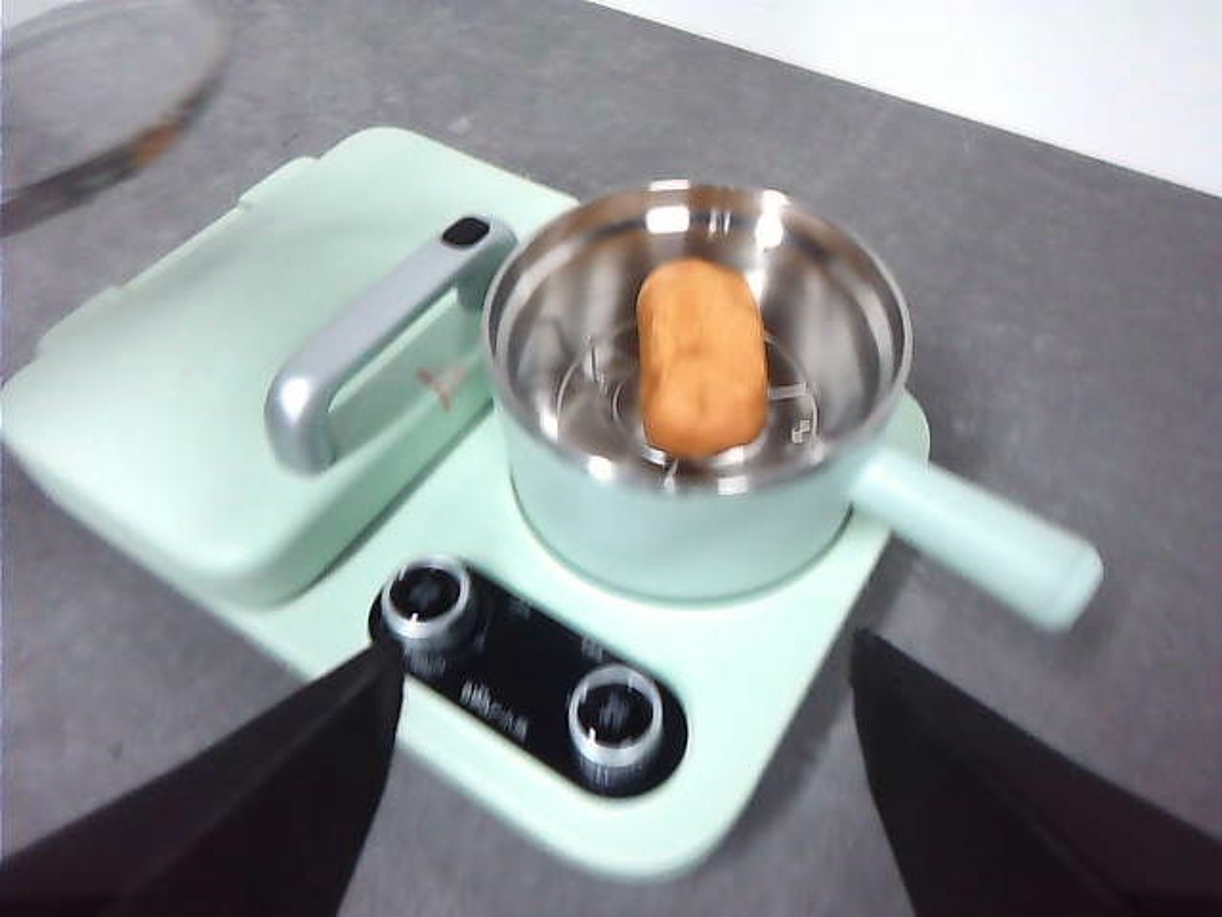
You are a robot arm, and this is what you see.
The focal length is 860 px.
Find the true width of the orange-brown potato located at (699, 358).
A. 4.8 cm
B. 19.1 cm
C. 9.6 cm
A.
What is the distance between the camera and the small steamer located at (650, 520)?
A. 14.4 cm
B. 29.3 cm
B.
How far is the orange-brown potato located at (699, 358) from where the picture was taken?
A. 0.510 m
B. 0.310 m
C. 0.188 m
B.
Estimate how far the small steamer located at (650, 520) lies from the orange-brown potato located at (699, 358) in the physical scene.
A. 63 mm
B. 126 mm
A.
